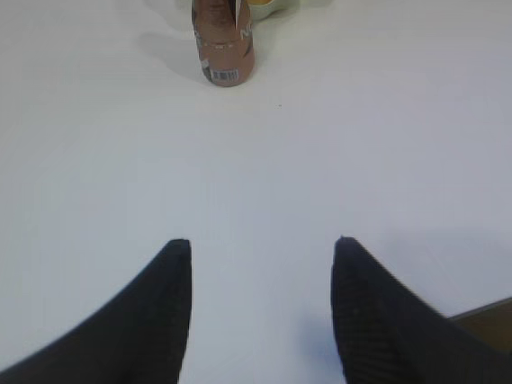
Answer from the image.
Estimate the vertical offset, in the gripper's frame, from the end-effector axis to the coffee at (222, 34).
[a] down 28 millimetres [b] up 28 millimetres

b

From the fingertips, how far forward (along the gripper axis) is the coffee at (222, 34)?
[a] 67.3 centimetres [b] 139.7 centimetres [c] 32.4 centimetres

c

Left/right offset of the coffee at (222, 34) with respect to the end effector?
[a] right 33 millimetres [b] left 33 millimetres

b

